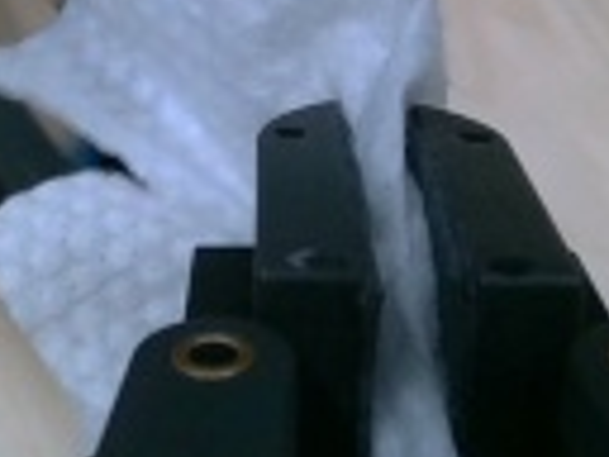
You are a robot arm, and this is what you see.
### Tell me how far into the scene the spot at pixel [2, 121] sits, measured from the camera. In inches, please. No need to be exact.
5 inches

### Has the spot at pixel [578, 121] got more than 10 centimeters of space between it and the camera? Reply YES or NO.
YES

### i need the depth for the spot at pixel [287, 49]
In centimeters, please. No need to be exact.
11 centimeters

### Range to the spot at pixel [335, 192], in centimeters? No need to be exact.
8 centimeters

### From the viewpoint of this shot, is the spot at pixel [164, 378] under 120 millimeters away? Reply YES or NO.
YES

